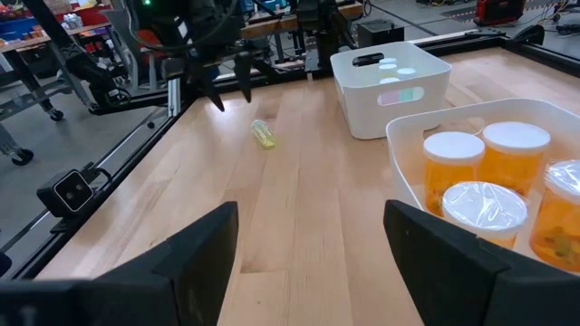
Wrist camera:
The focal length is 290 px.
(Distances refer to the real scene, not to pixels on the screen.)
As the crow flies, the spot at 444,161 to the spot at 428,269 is 182 mm.
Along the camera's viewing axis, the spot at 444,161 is 236 mm out.
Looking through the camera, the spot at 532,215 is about 251 mm away.
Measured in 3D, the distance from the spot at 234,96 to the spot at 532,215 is 608 mm.
